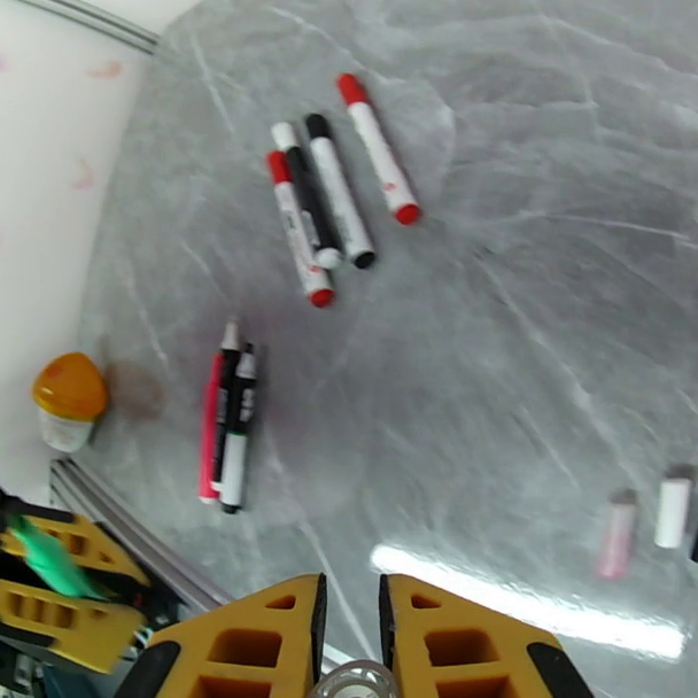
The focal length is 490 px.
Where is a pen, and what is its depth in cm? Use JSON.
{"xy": [246, 374], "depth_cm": 36.0}
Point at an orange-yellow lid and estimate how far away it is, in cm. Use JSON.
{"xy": [71, 390], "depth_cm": 49.5}
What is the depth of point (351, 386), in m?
0.313
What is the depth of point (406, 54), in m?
0.314
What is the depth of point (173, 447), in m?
0.433
